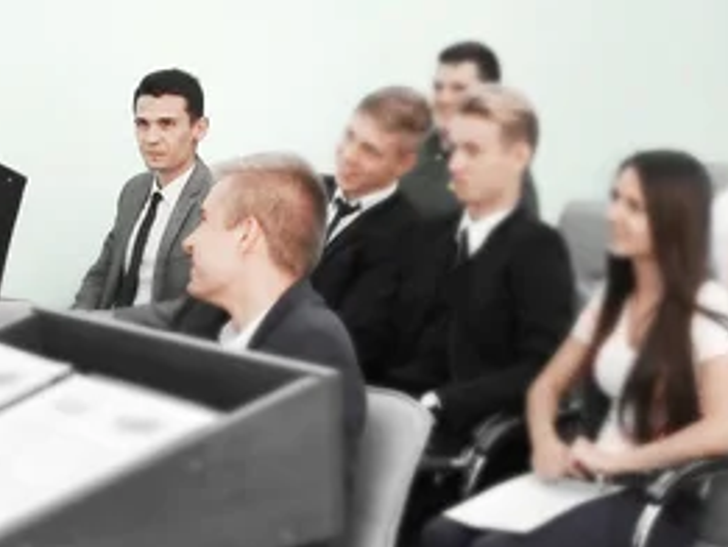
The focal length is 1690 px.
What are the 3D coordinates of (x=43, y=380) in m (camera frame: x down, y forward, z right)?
(0.13, 2.01, -0.38)

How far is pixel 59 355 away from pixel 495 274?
603 mm

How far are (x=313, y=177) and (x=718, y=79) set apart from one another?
945 millimetres

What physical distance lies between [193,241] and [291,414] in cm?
99

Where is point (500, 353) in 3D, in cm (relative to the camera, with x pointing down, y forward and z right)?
(11, 230, 18)

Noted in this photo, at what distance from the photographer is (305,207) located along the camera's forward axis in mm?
2707

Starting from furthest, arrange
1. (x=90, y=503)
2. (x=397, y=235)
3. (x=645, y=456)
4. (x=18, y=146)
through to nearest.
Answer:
(x=18, y=146) > (x=397, y=235) > (x=645, y=456) > (x=90, y=503)

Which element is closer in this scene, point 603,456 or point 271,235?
point 603,456

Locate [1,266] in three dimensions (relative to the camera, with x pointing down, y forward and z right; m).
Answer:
(-0.01, 3.01, -0.65)

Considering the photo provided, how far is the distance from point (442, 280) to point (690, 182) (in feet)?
1.86

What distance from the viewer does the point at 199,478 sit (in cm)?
181

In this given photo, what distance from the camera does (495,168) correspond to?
86.2 inches

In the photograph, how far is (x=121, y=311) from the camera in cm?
302

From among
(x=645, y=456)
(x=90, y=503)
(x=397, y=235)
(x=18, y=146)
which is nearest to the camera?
(x=90, y=503)

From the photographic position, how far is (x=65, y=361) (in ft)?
7.41

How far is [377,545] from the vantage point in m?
2.59

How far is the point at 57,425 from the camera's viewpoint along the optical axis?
6.21 ft

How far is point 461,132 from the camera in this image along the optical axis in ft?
7.31

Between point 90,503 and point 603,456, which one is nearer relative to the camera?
point 90,503

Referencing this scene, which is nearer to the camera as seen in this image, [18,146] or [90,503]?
[90,503]

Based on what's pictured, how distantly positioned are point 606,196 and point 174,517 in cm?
64

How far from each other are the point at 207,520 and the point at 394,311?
31.8 inches

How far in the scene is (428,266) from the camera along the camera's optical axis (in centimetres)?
240
